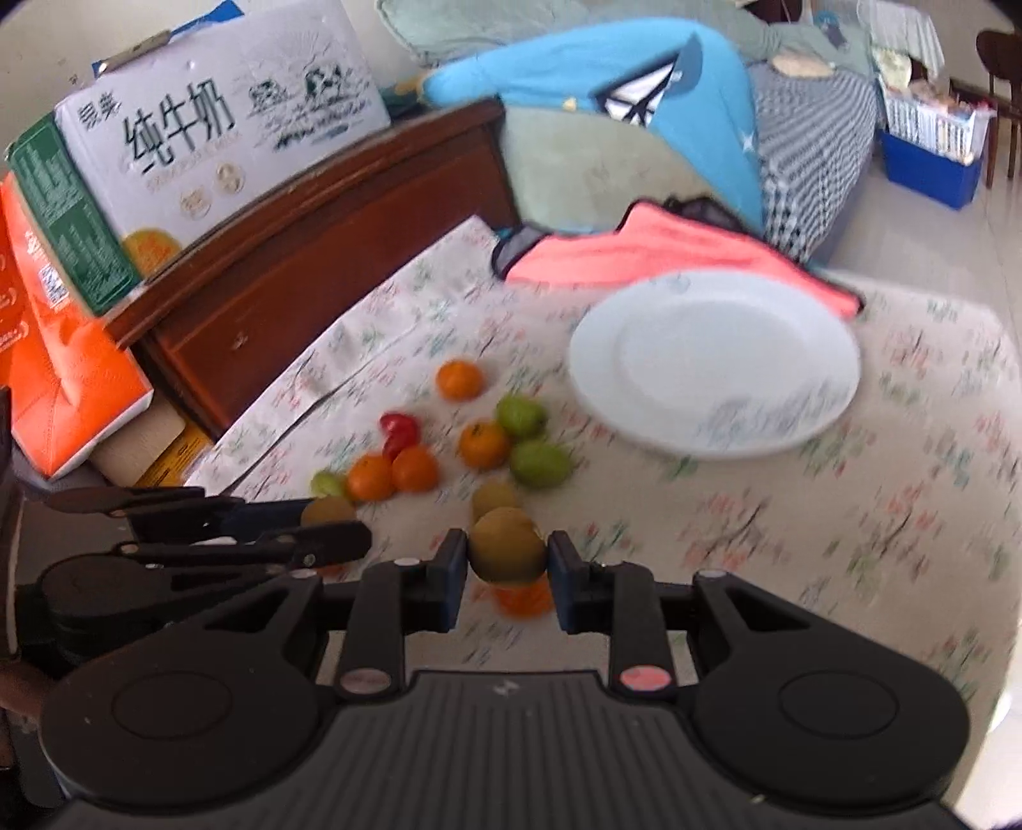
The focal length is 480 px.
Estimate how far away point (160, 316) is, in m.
0.312
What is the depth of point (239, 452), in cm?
37.5
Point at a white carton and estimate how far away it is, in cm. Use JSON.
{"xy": [183, 136], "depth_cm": 28.9}
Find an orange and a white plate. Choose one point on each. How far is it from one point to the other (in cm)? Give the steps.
Orange: pixel (484, 445), depth ~ 27.9 cm
White plate: pixel (708, 364), depth ~ 29.7 cm
Difference across the image ~ 15.7 cm
Depth difference = 29.7 - 27.9 = 1.8 cm
Straight-line distance = sqrt(difference across the image**2 + depth difference**2) = sqrt(15.7**2 + 1.8**2) = 15.8 cm
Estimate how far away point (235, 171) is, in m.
0.344
